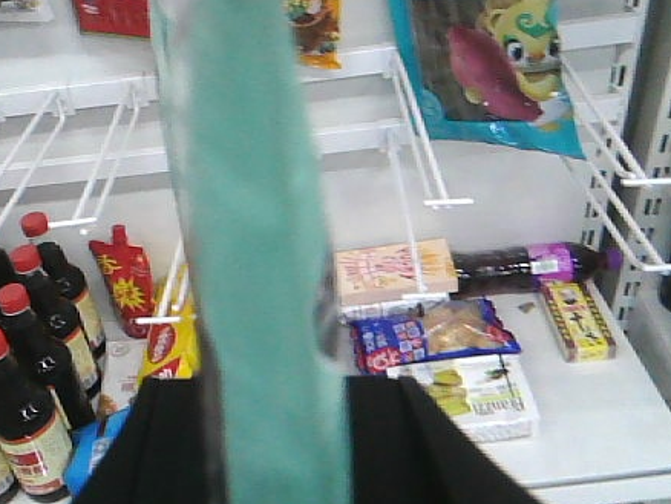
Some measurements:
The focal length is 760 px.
Compared with the spot at x=440, y=500, is the spot at x=55, y=360 closer to the camera?
1. No
2. Yes
1. No
Which of the spot at x=150, y=258 and the spot at x=89, y=115 is at the front, depth-wise?
1. the spot at x=89, y=115
2. the spot at x=150, y=258
1. the spot at x=89, y=115
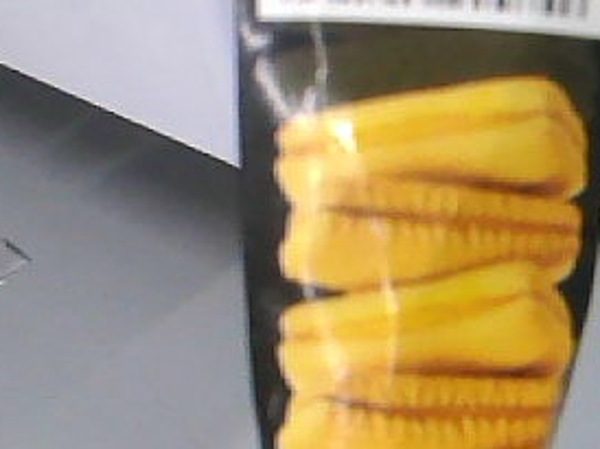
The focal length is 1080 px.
Compared with the spot at x=174, y=38, is the spot at x=318, y=204 closer to the camera?
1. No
2. Yes
2. Yes
Which of the spot at x=303, y=329 and the spot at x=112, y=36 is at the front, depth-wise?
1. the spot at x=112, y=36
2. the spot at x=303, y=329
2. the spot at x=303, y=329
